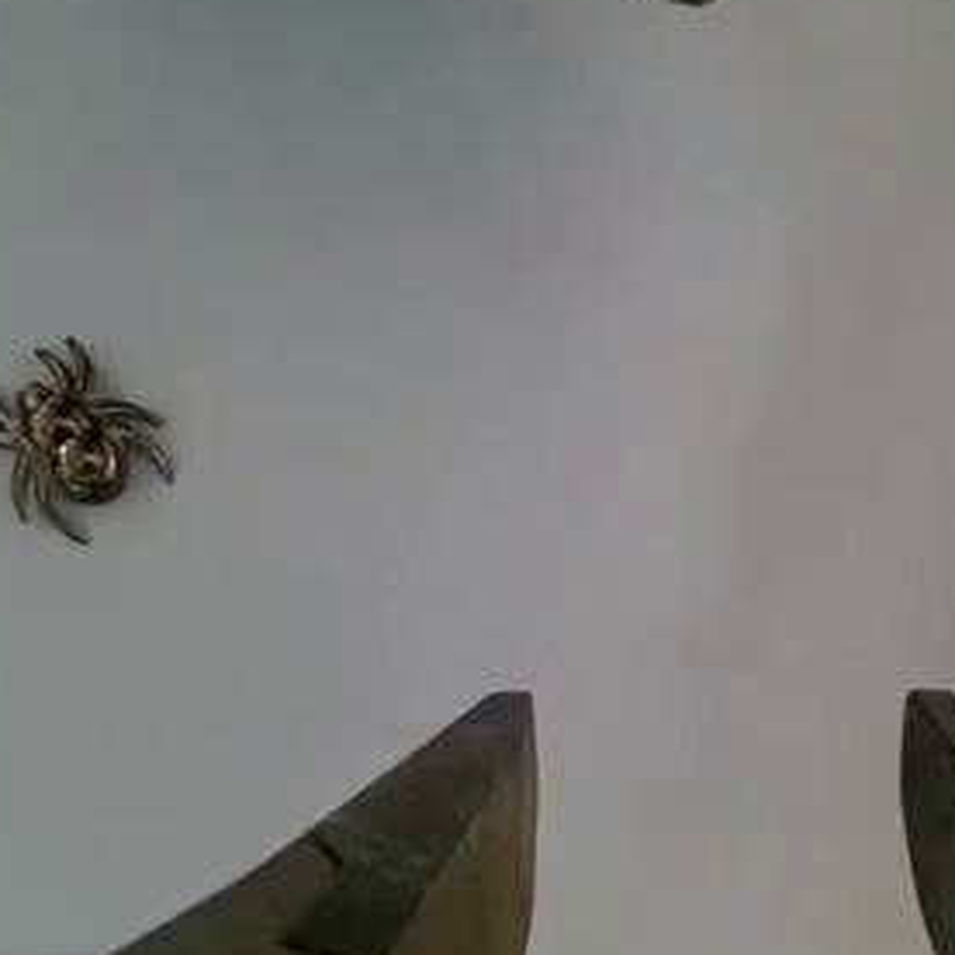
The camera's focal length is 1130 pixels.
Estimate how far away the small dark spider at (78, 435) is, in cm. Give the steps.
Physical size ≈ 2.3 cm
Edges: (11, 478), (131, 403)
Size in pixels = √((131 - 11)² + (478 - 403)²) = 142 px
Depth = focal length × physical size / size in pixels = 1130 × 2.3 / 142 = 18.3 cm
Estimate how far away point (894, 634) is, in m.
0.224
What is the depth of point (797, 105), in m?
0.225
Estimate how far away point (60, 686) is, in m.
0.188
